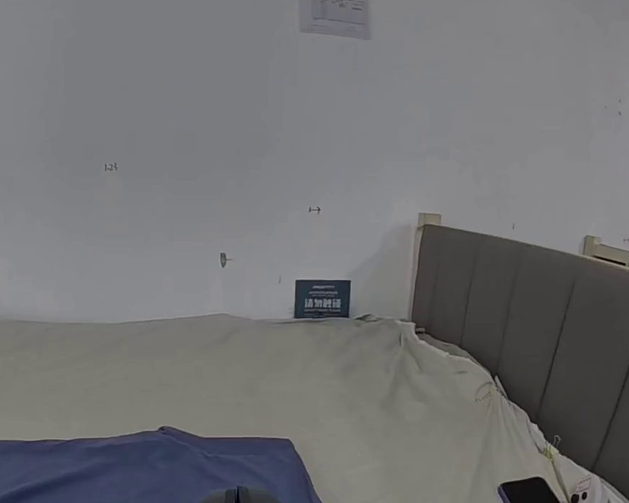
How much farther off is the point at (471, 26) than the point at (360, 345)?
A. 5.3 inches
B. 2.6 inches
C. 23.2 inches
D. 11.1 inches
D

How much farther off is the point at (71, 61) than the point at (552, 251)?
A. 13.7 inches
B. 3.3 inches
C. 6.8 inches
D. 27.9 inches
A

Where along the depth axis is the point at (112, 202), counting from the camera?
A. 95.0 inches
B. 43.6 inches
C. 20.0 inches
B

